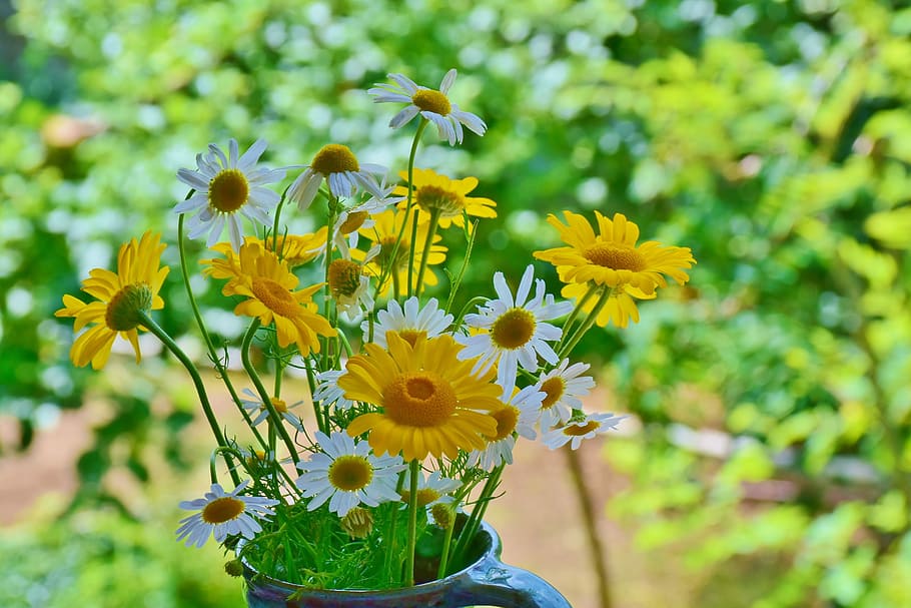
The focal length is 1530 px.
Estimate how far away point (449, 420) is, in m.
0.449
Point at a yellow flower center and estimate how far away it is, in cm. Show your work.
Location: (419, 400)
Opposite edges: (382, 399), (458, 400)
Span in pixels = √((458 - 382)² + (400 - 399)²) = 76 px
Physical span ≈ 2.2 cm
Distance = focal length · physical span / span in pixels = 1530 · 2.2 / 76 = 44.3 cm
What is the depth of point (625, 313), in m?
0.515
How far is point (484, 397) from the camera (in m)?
0.453
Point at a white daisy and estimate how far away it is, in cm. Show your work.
Location: (514, 330)
Opposite edges: (483, 371), (544, 282)
Span in pixels = √((544 - 483)² + (371 - 282)²) = 108 px
Physical span ≈ 3.4 cm
Distance = focal length · physical span / span in pixels = 1530 · 3.4 / 108 = 48.2 cm
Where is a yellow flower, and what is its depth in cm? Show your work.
Location: (613, 263)
Opposite edges: (535, 251), (685, 281)
Span in pixels = √((685 - 535)² + (281 - 251)²) = 153 px
Physical span ≈ 4.9 cm
Distance = focal length · physical span / span in pixels = 1530 · 4.9 / 153 = 49.0 cm
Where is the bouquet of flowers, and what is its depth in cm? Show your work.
Location: (371, 351)
Opposite edges: (76, 361), (687, 275)
Span in pixels = √((687 - 76)² + (361 - 275)²) = 617 px
Physical span ≈ 19.8 cm
Distance = focal length · physical span / span in pixels = 1530 · 19.8 / 617 = 49.1 cm
